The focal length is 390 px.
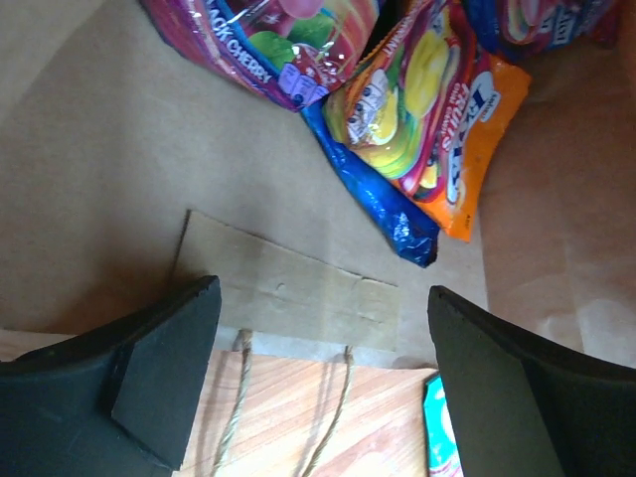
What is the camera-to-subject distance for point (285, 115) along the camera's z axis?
0.592 ft

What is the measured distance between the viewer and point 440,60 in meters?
0.218

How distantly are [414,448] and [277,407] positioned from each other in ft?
0.563

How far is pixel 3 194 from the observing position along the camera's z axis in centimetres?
10.4

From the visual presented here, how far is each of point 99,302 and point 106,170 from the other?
42mm

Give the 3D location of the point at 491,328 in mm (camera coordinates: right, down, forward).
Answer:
(42, 22, 98)

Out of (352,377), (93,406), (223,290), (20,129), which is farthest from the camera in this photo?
(352,377)

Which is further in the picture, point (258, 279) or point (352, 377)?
point (352, 377)

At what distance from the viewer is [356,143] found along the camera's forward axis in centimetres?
18.8

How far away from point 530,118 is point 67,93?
275mm

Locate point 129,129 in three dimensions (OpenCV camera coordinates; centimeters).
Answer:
(-6.4, -3.7, 12.8)

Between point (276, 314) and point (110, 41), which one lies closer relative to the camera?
point (110, 41)

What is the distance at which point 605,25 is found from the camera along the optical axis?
0.237 metres

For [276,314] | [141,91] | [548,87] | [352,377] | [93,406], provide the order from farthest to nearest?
1. [548,87]
2. [352,377]
3. [276,314]
4. [141,91]
5. [93,406]

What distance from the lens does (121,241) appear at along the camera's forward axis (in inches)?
5.05

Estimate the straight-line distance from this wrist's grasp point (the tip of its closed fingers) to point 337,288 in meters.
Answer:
0.062

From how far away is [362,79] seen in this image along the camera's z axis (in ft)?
0.596

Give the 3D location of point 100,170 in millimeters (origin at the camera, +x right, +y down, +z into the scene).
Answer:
(-71, -23, 122)

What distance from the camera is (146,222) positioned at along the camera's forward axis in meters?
0.134

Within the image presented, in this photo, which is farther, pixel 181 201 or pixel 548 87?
pixel 548 87

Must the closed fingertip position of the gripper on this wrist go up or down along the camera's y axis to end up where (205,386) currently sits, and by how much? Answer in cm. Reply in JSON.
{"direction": "down", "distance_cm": 3.9}

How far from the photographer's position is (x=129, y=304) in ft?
0.428

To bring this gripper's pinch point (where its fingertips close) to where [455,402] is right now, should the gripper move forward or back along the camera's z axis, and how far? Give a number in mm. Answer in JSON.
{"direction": "back", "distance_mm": 34}

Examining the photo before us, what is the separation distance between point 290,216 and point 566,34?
223mm

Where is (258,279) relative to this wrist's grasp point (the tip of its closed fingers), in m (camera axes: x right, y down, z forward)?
(-0.028, -0.002, 0.019)

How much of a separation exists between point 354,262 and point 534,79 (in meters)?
0.188

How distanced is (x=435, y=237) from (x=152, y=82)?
189 millimetres
